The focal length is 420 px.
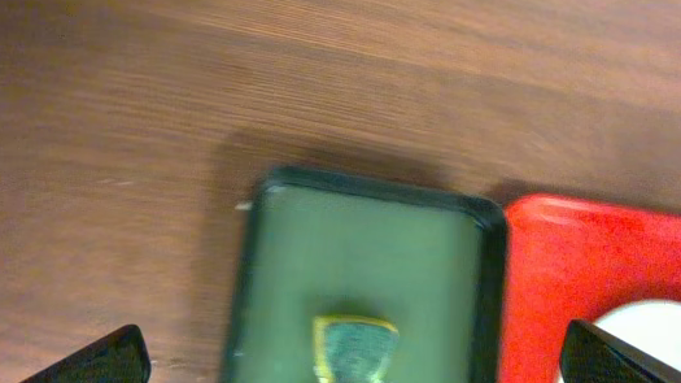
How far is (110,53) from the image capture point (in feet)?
1.140

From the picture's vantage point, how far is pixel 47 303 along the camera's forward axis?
30.5cm

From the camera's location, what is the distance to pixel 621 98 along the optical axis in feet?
1.229

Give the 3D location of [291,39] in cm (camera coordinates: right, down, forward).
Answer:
(-4.2, -12.9, 36.1)

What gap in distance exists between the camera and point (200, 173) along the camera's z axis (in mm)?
332

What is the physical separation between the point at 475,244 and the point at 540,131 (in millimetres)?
120

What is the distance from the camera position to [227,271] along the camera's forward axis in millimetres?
318

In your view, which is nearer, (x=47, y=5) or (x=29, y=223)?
(x=29, y=223)

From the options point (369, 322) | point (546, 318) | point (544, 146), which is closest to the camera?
point (369, 322)

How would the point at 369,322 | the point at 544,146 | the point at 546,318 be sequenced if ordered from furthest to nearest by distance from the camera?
1. the point at 544,146
2. the point at 546,318
3. the point at 369,322

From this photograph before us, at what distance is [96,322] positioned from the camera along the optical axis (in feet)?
0.999

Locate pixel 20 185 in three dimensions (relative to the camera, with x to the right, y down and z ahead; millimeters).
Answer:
(-238, -5, 321)

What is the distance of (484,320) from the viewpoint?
31.2 cm

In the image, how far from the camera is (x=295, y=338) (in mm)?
309

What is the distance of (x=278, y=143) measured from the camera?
34.1 cm

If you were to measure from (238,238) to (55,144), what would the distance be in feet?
0.516

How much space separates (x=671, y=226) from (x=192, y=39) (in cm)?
43.2

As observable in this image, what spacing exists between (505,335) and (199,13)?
363mm

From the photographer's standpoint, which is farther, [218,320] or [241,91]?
[241,91]

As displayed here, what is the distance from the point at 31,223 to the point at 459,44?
371 millimetres

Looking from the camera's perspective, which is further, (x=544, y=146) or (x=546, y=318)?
(x=544, y=146)

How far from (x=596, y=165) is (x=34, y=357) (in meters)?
0.462

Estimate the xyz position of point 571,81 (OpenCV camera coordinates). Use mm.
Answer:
(210, -100, 374)
